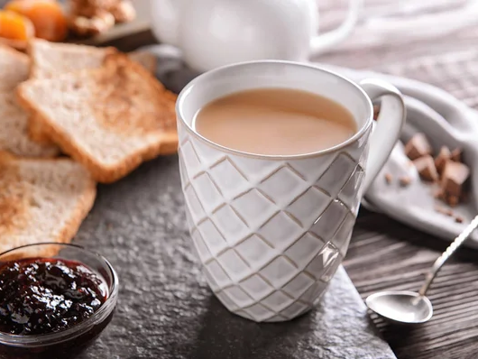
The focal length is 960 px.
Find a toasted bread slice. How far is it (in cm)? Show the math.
Pixel: (105, 115)
Opposite edges: (19, 96), (176, 132)
Apparent size = sqrt((176 - 19)**2 + (132 - 96)**2) = 161 px
Actual size ~ 9.7 cm
Distance from the camera = focal length * actual size / apparent size = 960 * 9.7 / 161 = 57.8 cm
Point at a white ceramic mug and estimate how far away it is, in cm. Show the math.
Pixel: (279, 196)
Opposite edges: (235, 313), (324, 69)
Apparent size = sqrt((324 - 235)**2 + (313 - 69)**2) = 260 px
Actual size ~ 11.5 cm
Distance from the camera = focal length * actual size / apparent size = 960 * 11.5 / 260 = 42.5 cm
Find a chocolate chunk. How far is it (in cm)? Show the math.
Pixel: (454, 180)
Opposite edges: (449, 203), (456, 161)
Apparent size = sqrt((456 - 449)**2 + (203 - 161)**2) = 43 px
Actual size ~ 2.3 cm
Distance from the camera = focal length * actual size / apparent size = 960 * 2.3 / 43 = 51.3 cm
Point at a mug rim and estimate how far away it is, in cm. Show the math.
Pixel: (274, 157)
Opposite edges: (175, 105), (372, 117)
Apparent size = sqrt((372 - 175)**2 + (117 - 105)**2) = 197 px
Actual size ~ 8.4 cm
Distance from the camera = focal length * actual size / apparent size = 960 * 8.4 / 197 = 40.9 cm
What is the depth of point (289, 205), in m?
0.41
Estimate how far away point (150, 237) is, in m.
0.51
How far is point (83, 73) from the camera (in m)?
0.61
